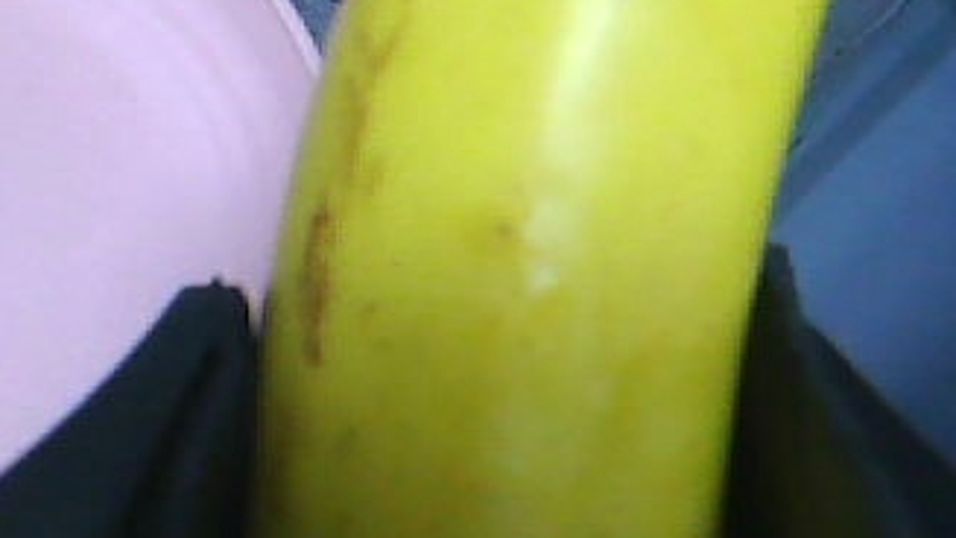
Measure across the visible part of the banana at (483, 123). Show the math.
True size ~ 3.7 cm
Endpoints: (321, 90), (776, 185)
Size in pixels = sqrt((776 - 321)**2 + (185 - 90)**2) = 465 px
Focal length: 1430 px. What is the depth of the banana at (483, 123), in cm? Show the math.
Depth = focal length * true size / size in pixels = 1430 * 3.7 / 465 = 11.4 cm
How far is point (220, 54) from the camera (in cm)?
29.7
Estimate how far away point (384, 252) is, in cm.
10.5
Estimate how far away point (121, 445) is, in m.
0.094
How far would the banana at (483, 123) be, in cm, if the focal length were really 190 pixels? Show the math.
Depth = focal length * true size / size in pixels = 190 * 3.7 / 465 = 1.5 cm
